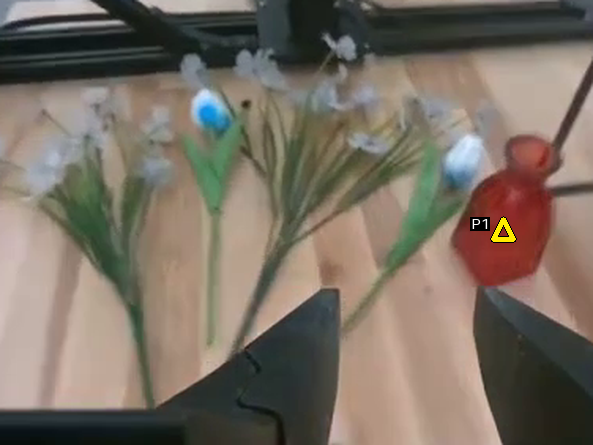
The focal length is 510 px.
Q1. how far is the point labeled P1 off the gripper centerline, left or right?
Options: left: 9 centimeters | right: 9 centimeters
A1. right: 9 centimeters

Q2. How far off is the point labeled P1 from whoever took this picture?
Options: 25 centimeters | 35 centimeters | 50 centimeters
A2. 35 centimeters

